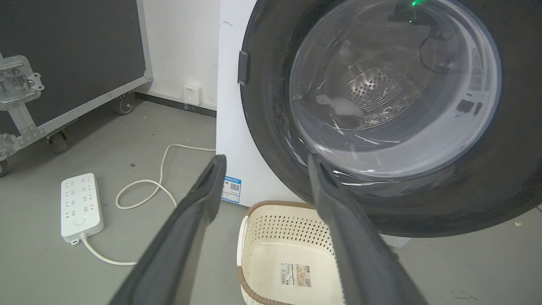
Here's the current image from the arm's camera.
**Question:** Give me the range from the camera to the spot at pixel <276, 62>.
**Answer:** 0.393m.

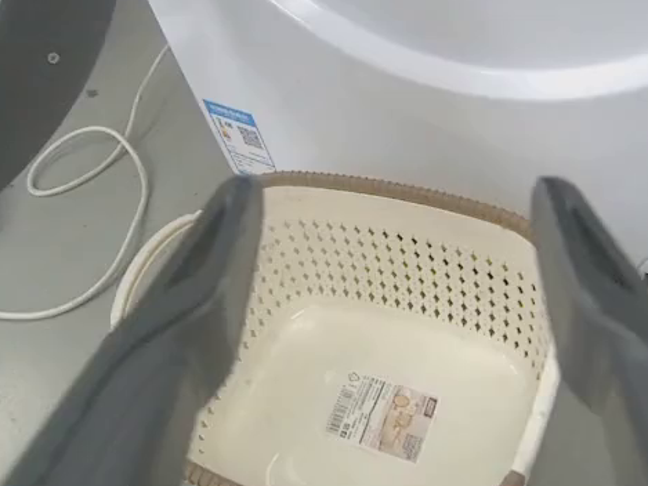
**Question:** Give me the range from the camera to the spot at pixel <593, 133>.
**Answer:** 0.402m.

